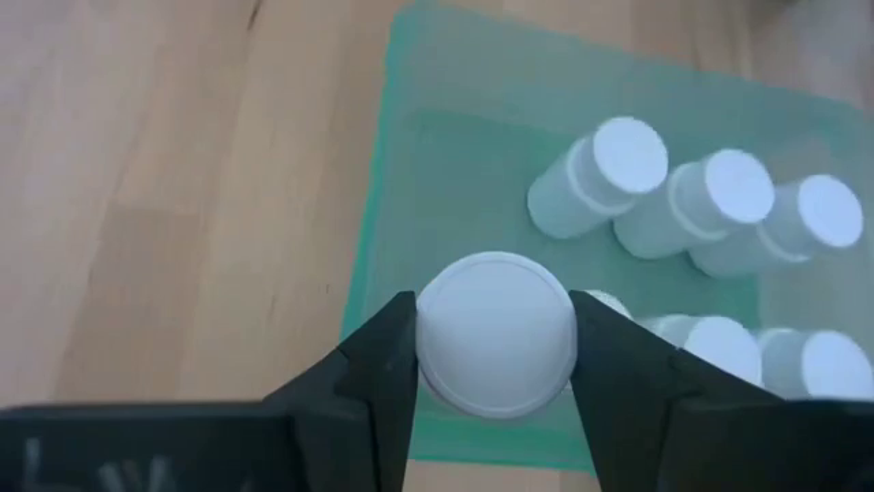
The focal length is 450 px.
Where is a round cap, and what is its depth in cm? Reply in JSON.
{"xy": [496, 321], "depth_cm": 9.4}
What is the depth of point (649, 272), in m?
0.259
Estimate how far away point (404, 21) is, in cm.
19.2
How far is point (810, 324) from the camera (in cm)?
27.5
